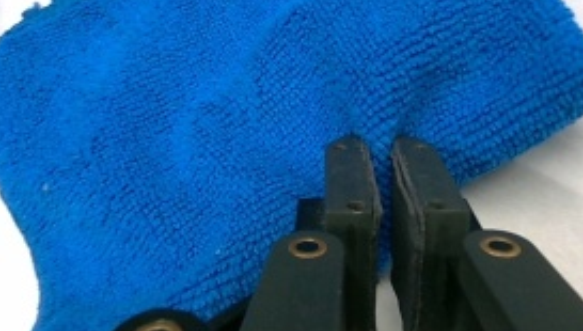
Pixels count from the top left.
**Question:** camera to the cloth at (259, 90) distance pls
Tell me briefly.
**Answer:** 4.6 in from the camera.

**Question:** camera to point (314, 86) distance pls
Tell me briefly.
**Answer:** 4.2 in from the camera.

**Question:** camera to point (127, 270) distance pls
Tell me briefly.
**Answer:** 4.3 in from the camera.

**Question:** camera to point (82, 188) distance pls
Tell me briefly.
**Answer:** 5.1 in from the camera.

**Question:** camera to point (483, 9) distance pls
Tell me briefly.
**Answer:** 3.6 in from the camera.

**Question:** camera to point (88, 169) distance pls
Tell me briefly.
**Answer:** 5.2 in from the camera.

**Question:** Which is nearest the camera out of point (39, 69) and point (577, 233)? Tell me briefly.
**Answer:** Going with point (577, 233).

